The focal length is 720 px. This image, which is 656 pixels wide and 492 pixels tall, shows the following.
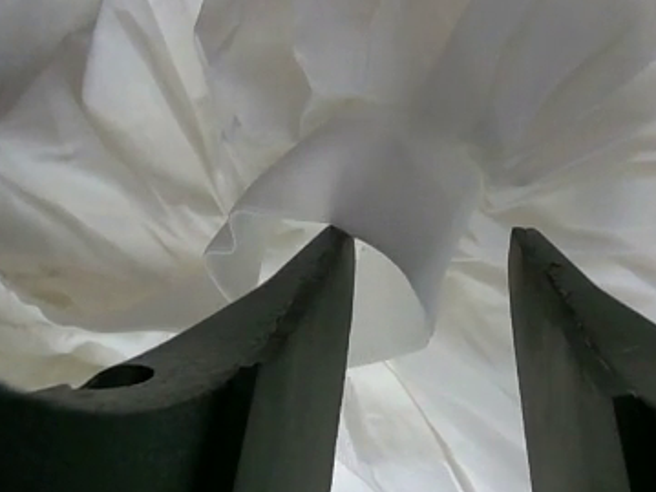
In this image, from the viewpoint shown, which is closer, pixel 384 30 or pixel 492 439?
pixel 384 30

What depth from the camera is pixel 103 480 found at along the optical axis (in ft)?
0.185

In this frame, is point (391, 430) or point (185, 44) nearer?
point (185, 44)

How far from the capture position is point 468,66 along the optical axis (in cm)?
20.0

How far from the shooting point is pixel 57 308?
0.256m

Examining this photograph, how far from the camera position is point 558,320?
0.105 meters

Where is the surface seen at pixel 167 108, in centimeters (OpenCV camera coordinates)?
(-5.3, -4.6, 24.6)

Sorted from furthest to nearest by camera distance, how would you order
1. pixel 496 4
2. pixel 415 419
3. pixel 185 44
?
1. pixel 415 419
2. pixel 185 44
3. pixel 496 4

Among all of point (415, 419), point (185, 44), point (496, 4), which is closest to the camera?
point (496, 4)

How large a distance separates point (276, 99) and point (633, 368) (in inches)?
6.31

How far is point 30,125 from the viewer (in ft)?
0.831

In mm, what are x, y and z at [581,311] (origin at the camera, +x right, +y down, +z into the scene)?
(36, 9, 98)

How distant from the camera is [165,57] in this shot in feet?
0.806

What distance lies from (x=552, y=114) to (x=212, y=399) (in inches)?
6.14

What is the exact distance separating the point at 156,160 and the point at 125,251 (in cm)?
3.5

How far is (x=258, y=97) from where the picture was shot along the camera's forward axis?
0.221 meters

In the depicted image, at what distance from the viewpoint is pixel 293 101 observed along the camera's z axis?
21.7 cm

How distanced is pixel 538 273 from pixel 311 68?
4.40 inches

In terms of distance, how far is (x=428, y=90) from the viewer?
0.654 ft

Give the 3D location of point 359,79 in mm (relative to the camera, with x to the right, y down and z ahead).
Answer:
(9, -48, 203)

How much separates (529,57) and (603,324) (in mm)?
125

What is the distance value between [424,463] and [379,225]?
0.550 ft
